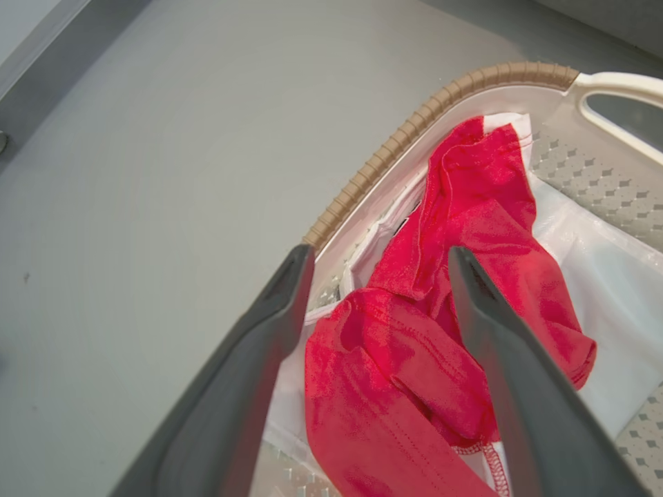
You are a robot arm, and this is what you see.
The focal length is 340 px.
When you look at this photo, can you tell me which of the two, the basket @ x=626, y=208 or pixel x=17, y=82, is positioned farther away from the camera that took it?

Pixel x=17, y=82.

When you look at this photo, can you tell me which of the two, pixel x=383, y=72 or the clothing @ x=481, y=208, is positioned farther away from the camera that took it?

Pixel x=383, y=72.

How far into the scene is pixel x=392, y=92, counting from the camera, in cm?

About 37.8 centimetres.

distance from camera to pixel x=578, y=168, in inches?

About 8.2 inches.

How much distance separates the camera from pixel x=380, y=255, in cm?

About 23.1 centimetres.

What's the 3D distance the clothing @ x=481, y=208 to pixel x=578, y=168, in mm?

About 78 millimetres.

